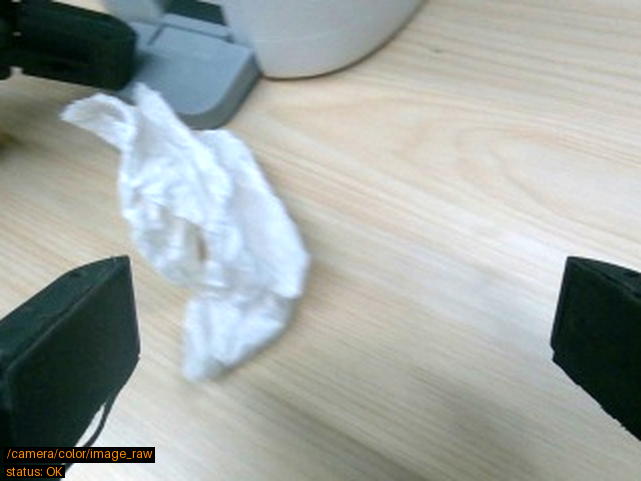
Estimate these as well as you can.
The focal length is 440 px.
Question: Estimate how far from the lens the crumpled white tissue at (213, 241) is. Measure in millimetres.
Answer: 120 millimeters

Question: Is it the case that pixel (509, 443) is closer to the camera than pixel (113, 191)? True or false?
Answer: true

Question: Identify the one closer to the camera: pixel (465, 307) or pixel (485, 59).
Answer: pixel (465, 307)

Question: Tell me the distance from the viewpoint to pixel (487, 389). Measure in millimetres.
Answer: 121 millimeters

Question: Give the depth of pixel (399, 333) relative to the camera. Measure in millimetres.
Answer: 131 millimeters

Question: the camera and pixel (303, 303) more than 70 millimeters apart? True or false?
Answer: true

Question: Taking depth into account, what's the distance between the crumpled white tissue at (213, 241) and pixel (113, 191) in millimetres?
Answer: 74 millimeters

